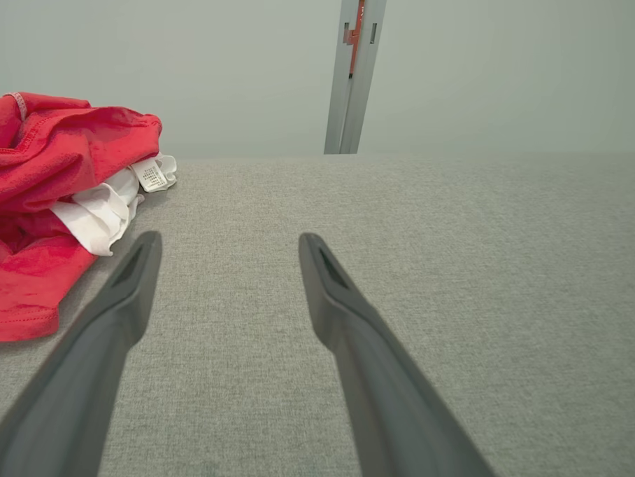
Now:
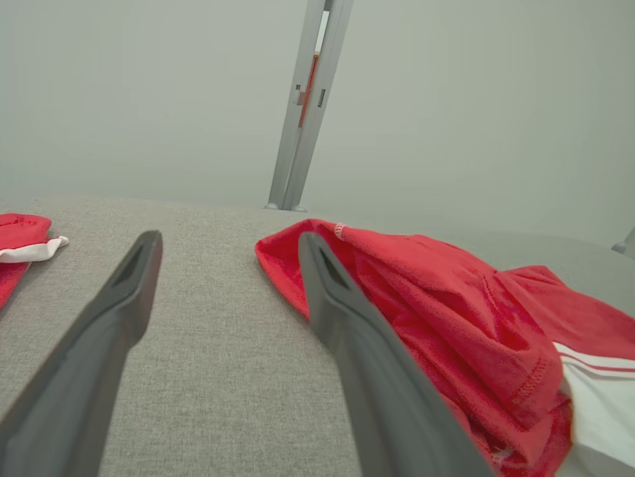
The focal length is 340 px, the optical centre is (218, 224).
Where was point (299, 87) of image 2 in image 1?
[348, 25]
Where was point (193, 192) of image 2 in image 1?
[245, 152]
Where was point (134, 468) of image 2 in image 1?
[240, 376]
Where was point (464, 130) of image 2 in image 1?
[539, 50]
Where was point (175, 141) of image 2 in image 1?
[223, 101]
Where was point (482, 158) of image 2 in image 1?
[561, 80]
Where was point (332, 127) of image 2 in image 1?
[388, 65]
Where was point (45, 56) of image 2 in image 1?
[92, 33]
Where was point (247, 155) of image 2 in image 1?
[297, 107]
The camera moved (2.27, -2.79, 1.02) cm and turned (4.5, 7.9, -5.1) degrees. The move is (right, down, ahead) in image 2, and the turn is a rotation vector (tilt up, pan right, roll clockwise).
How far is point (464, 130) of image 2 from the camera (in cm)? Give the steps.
In image 1: (539, 50)
Lens distortion: too large to triangulate
Depth by eye ≈ 72.5 cm
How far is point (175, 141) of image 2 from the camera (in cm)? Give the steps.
In image 1: (223, 101)
Lens distortion: small
Corrected for the turn = (223, 101) rotated by (-4.5, -7.9, 5.1) degrees = (186, 129)
Parallax in y = 129 − 141 = -12 px
Pixels from centre = 129 − 224 = -95 px
Depth = (focal length × move down − pixels from centre × move ahead) / parallax = (340 × (-2.79) − (-95) × 1.02) / (-12) = (-948.6 − (-96.9)) / (-12) = -851.7 / (-12) = 71.0 cm
